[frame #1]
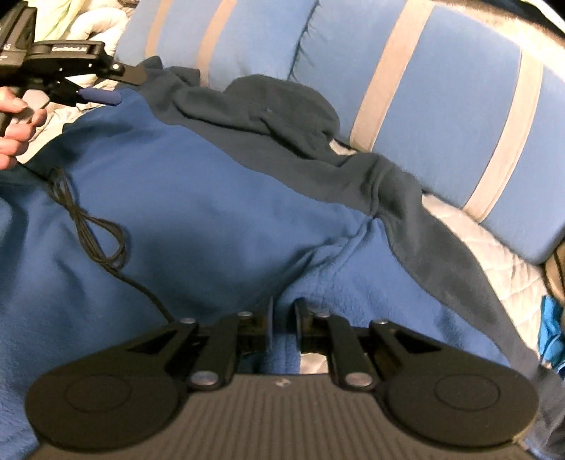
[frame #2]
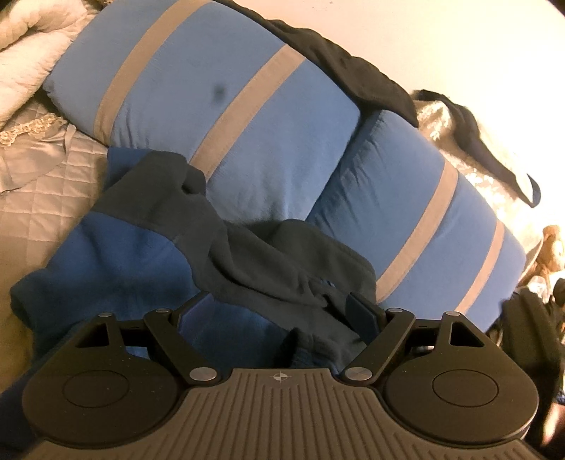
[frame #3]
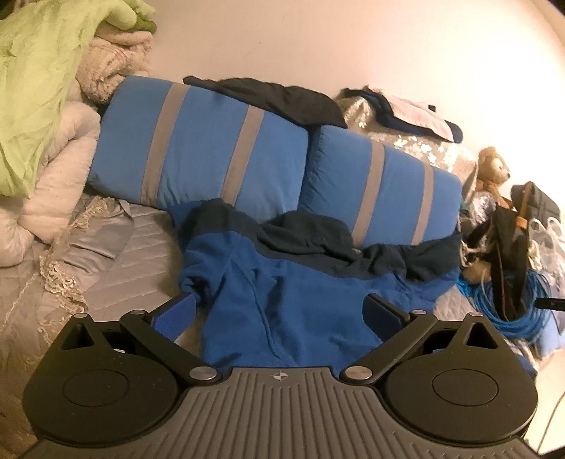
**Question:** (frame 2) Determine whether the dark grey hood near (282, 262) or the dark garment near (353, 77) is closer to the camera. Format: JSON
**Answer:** {"value": "dark grey hood"}

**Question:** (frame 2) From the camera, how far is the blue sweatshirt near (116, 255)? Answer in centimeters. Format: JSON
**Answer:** {"value_cm": 18.5}

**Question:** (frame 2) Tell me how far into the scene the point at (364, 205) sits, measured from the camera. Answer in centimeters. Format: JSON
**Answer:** {"value_cm": 40.7}

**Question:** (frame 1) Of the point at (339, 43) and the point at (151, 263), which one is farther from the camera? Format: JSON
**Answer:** {"value": "point at (339, 43)"}

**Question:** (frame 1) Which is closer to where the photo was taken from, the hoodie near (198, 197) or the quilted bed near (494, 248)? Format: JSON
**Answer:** {"value": "hoodie"}

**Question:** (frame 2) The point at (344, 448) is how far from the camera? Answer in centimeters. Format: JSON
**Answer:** {"value_cm": 3.6}

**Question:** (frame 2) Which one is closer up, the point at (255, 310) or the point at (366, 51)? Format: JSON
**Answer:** {"value": "point at (255, 310)"}

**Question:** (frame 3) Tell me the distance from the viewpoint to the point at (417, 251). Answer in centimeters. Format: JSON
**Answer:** {"value_cm": 66.0}

